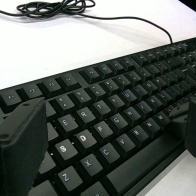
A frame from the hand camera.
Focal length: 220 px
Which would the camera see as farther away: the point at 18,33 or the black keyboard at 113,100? the point at 18,33
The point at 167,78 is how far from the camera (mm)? 267 mm
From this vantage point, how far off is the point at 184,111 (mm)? 212 mm
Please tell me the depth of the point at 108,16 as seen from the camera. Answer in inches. 15.2 in
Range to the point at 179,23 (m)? 0.473 m
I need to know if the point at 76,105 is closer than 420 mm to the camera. yep
